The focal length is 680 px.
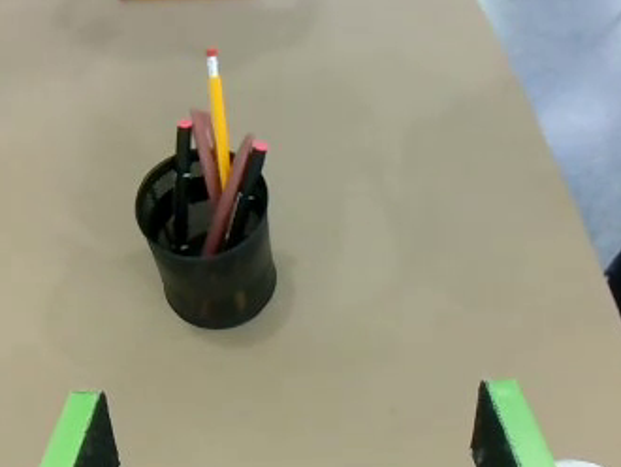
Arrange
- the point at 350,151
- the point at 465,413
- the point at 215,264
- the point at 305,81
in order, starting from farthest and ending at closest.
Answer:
the point at 305,81
the point at 350,151
the point at 465,413
the point at 215,264

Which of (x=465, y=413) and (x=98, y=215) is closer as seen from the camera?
(x=465, y=413)

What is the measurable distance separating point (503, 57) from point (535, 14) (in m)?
1.626

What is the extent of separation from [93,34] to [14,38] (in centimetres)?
9.0

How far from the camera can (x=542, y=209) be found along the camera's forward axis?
0.524m

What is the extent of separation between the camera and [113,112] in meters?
0.583

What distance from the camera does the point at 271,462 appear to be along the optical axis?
16.57 inches

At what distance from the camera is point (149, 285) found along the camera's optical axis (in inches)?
19.28

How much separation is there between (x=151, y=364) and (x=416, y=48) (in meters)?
0.378

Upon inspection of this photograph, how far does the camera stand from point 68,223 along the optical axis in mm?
519

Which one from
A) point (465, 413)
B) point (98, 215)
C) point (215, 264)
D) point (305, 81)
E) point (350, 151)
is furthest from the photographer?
point (305, 81)

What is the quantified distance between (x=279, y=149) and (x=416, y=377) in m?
0.219

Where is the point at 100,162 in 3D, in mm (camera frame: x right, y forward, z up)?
(-175, 552, 59)

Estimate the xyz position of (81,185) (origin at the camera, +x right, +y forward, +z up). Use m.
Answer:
(-0.187, 0.539, 0.039)

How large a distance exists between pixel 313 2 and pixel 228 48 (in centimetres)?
10.5

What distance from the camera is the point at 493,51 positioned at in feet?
2.042

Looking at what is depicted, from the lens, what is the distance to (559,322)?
472 millimetres

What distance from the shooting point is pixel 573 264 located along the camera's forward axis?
497 millimetres

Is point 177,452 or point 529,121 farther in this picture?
point 529,121

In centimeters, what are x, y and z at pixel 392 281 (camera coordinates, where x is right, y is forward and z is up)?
(5.9, 49.1, -3.5)

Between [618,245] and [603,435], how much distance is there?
4.303ft

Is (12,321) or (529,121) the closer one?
(12,321)

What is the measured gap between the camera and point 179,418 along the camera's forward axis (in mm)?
436
